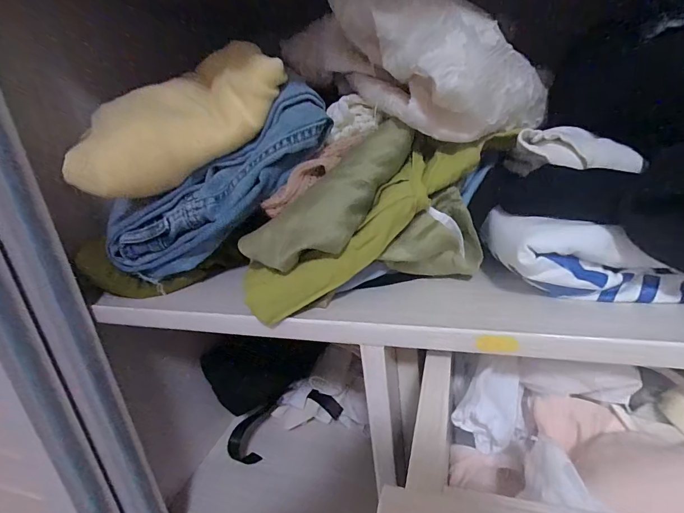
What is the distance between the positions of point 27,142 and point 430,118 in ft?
1.107

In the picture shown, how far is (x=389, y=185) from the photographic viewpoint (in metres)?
0.327

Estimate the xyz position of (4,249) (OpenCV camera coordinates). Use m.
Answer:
(-0.260, -0.005, 0.291)

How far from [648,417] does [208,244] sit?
0.390 meters

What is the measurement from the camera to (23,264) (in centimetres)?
29.9

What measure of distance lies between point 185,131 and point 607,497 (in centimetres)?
37.2

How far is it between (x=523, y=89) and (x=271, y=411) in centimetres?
58.7

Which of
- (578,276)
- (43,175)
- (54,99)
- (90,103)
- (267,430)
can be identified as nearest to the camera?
(578,276)

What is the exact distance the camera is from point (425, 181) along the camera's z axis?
0.312 m

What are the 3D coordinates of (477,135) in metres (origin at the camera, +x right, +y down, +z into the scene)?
(0.108, -0.097, 0.302)

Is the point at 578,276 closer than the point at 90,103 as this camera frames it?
Yes

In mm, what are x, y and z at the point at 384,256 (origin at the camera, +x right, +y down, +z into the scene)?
(36, 0, 321)

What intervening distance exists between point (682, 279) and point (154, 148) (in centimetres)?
41.8

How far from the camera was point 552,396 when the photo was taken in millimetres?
287

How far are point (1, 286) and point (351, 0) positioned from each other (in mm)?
361

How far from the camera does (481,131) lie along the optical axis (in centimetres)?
30.0

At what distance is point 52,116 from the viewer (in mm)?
361

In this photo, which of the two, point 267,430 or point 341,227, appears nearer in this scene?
point 341,227

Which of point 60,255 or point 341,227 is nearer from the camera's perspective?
point 341,227

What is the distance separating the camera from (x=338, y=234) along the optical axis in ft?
0.951

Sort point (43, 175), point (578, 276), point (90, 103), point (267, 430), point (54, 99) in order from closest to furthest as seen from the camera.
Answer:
point (578, 276), point (43, 175), point (54, 99), point (90, 103), point (267, 430)

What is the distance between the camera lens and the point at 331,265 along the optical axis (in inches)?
11.88

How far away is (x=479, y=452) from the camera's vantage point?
0.283m
